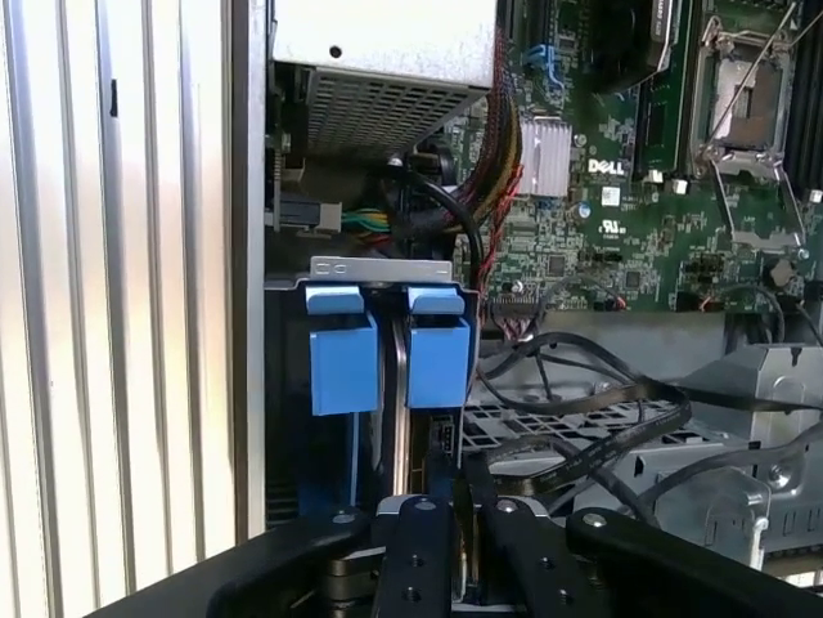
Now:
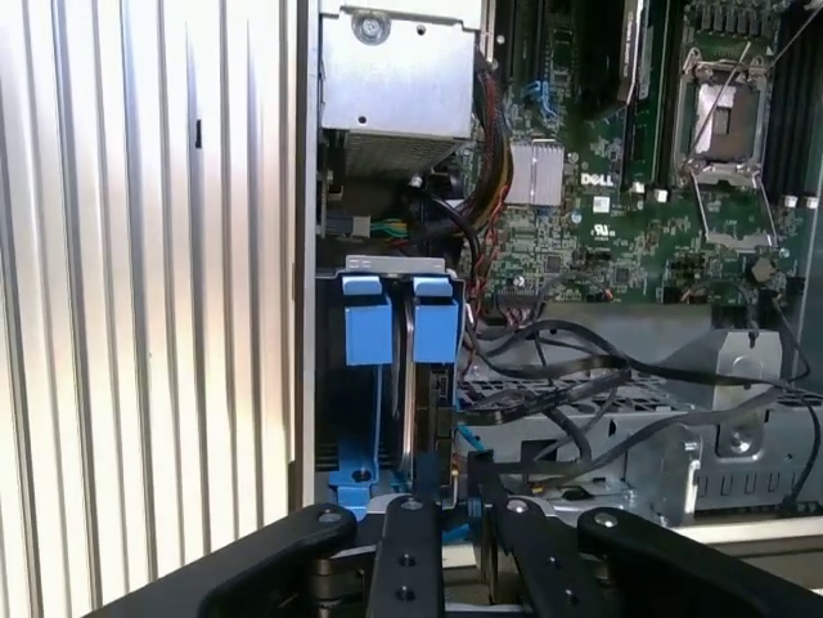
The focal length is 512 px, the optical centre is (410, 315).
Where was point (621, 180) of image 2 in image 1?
[633, 169]
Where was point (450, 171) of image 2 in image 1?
[440, 151]
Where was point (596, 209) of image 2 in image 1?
[604, 201]
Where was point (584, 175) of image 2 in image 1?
[592, 162]
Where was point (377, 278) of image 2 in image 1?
[356, 290]
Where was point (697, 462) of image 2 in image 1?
[764, 521]
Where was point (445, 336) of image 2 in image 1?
[451, 370]
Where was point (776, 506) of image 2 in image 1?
[813, 547]
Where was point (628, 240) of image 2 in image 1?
[639, 238]
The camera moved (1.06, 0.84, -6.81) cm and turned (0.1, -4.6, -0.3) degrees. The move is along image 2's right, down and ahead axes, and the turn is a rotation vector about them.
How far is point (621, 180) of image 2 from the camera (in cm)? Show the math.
Same point in image 1: (633, 169)
Lens distortion: small
Without the rotation = (633, 169) rotated by (-0.1, 4.6, 0.3) degrees = (684, 166)
Parallax in x = 684 - 621 = 63 px
Pixels from centre = 684 - 410 = 274 px
Depth = (focal length × move right - pixels from centre × move ahead) / parallax = (512 × 1.06 - 274 × (-6.81)) / 63 = (542.72 - (-1865.94)) / 63 = 2408.66 / 63 = 38.2 cm
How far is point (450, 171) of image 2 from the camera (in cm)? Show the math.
Same point in image 1: (440, 151)
Lens distortion: small
Without the rotation = (440, 151) rotated by (-0.1, 4.6, 0.3) degrees = (482, 151)
Parallax in x = 482 - 450 = 32 px
Pixels from centre = 482 - 410 = 72 px
Depth = (focal length × move right - pixels from centre × move ahead) / parallax = (512 × 1.06 - 72 × (-6.81)) / 32 = (542.72 - (-490.32)) / 32 = 1033.04 / 32 = 32.3 cm
